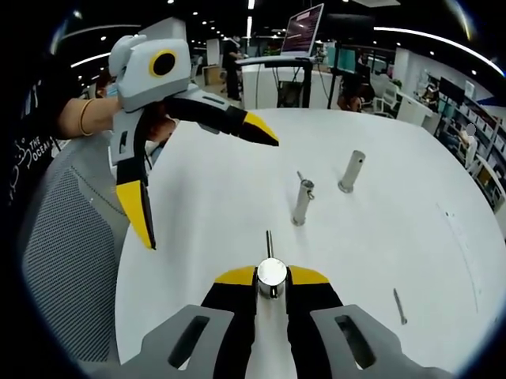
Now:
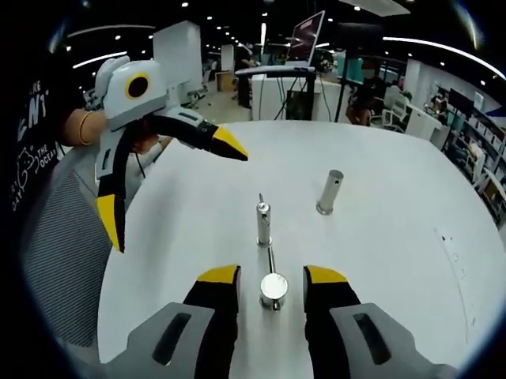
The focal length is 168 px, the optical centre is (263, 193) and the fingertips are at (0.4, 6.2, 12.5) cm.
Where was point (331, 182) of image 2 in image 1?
[355, 161]
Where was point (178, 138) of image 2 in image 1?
[200, 123]
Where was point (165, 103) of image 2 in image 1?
[187, 85]
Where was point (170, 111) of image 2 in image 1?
[193, 94]
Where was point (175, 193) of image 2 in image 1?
[188, 181]
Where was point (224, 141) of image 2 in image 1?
[255, 126]
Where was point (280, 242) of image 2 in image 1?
[312, 220]
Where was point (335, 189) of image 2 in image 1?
[358, 167]
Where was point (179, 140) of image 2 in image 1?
[202, 125]
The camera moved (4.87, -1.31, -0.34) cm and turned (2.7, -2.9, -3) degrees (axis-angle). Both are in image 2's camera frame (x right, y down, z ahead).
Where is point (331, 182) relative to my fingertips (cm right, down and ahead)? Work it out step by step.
Same point in image 1: (355, 161)
Lens distortion: too large to triangulate
Estimated depth ≈ 19.7 cm
Right of the camera ≈ 8.5 cm
Down from the camera ≈ -1.3 cm
Offset = (right, down, depth) - fingertips = (8.5, -1.3, 19.7) - (0.4, 6.2, 12.5) = (8.1, -7.5, 7.2) cm
If I closed now, would that point be between the fingertips? no
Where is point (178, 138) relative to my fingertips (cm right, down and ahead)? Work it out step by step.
Same point in image 1: (200, 123)
Lens distortion: too large to triangulate
Estimated depth ≈ 17.7 cm
Right of the camera ≈ -10.3 cm
Down from the camera ≈ -6.6 cm
Offset = (right, down, depth) - fingertips = (-10.3, -6.6, 17.7) - (0.4, 6.2, 12.5) = (-10.7, -12.8, 5.2) cm
If I closed now, would that point be between the fingertips? no
